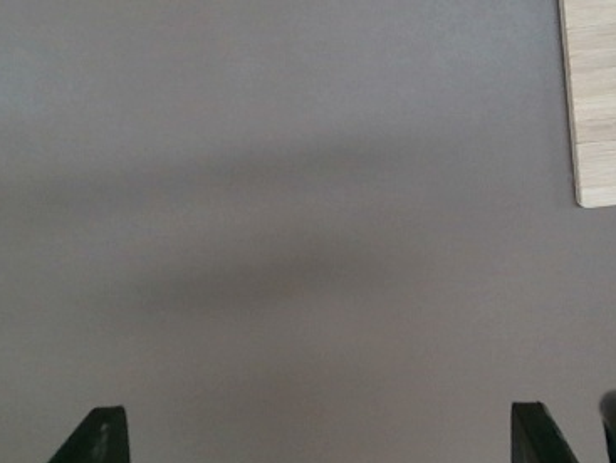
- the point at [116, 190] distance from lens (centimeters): 59.4
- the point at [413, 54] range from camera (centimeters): 52.9
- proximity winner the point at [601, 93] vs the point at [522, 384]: point at [601, 93]
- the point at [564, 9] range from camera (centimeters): 49.0
